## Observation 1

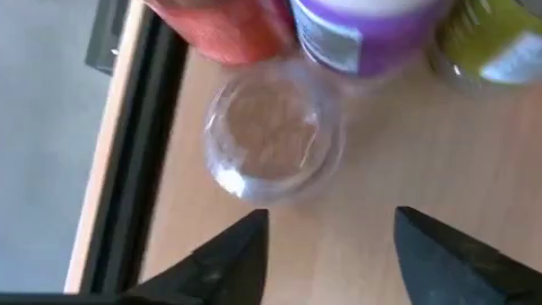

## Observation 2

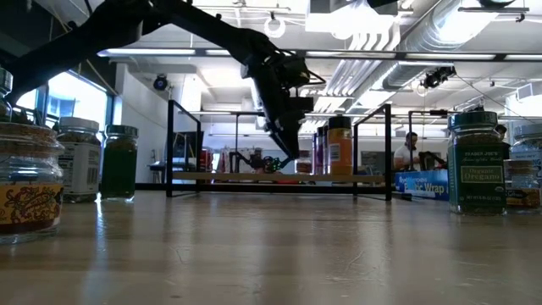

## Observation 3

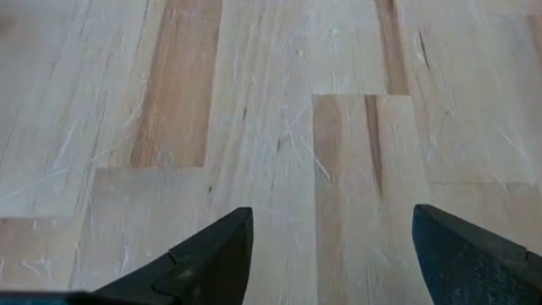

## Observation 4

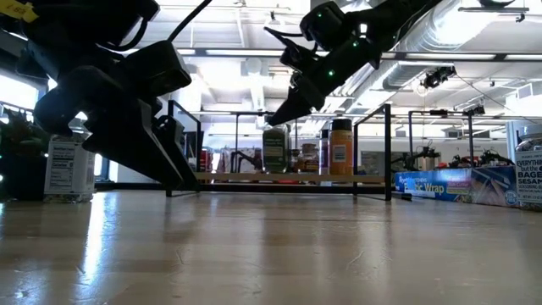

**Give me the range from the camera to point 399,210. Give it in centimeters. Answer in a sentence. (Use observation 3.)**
I'd say 13.5 centimeters.

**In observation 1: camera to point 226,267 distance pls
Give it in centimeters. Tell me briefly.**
Maybe 6.8 centimeters.

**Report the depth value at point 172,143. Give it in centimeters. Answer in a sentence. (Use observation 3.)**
The depth is 15.4 centimeters.

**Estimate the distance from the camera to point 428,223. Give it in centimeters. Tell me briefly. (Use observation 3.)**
About 9.1 centimeters from the camera.

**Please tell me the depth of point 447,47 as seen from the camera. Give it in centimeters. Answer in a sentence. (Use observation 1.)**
It's 11.7 centimeters away.

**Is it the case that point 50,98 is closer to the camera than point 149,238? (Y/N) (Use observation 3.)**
N

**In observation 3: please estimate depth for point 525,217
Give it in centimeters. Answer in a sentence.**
Its depth is about 13.0 centimeters.

